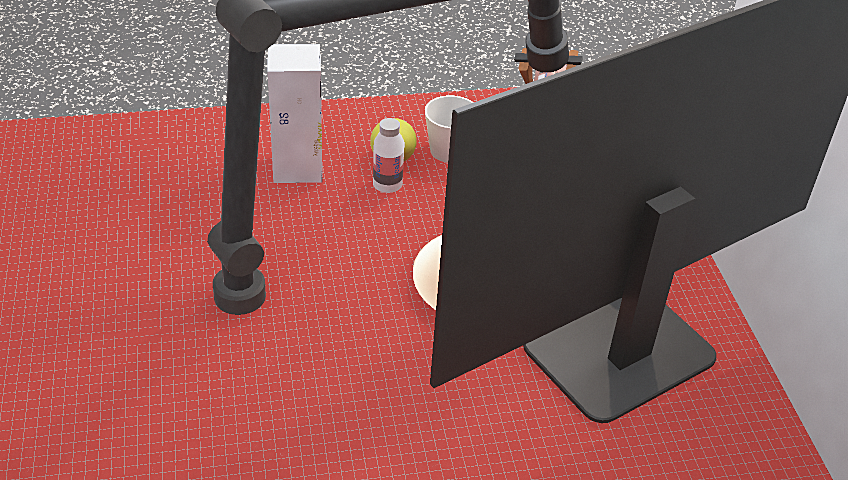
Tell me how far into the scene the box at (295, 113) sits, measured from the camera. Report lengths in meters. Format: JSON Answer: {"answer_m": 1.61}
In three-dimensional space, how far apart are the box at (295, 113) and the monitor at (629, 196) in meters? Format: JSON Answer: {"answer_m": 0.57}
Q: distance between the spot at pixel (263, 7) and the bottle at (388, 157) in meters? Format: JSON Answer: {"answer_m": 0.47}
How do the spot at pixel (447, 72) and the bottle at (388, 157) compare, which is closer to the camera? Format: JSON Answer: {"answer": "bottle at (388, 157)"}
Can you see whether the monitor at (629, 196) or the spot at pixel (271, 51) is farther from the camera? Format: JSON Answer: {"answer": "spot at pixel (271, 51)"}
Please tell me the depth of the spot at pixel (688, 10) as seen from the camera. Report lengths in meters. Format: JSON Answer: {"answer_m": 3.79}
